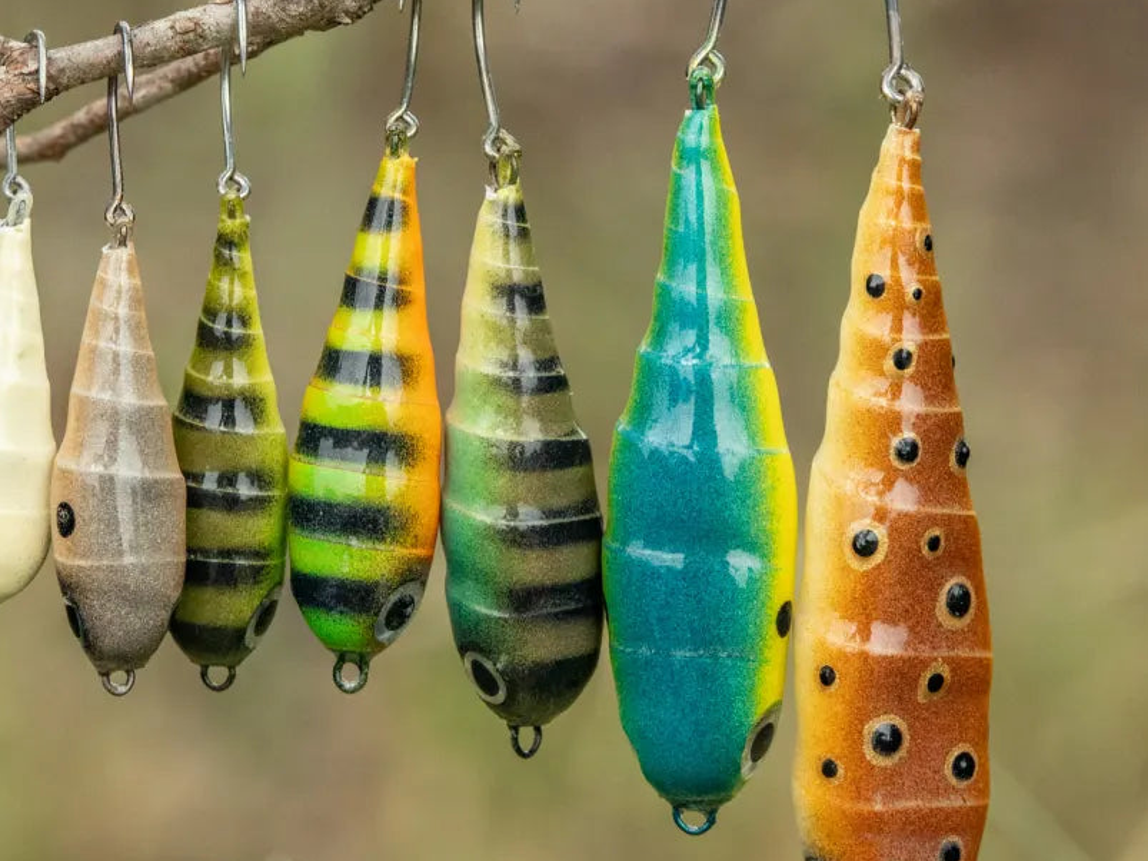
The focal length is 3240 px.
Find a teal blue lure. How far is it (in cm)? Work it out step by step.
Position in the image: (702, 504)
Edges: (696, 833), (702, 82)
Size in pixels = sqrt((702 - 696)**2 + (833 - 82)**2) = 751 px
Actual size ~ 7.6 cm
Depth = focal length * actual size / size in pixels = 3240 * 7.6 / 751 = 32.8 cm
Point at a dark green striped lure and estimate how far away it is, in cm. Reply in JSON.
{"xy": [513, 459], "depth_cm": 33.2}
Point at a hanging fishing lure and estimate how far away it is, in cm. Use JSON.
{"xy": [891, 569], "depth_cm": 32.2}
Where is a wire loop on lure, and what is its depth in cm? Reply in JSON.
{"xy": [899, 70], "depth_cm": 32.2}
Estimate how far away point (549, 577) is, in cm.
33.4
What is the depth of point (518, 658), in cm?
33.7
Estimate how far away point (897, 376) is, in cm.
32.2
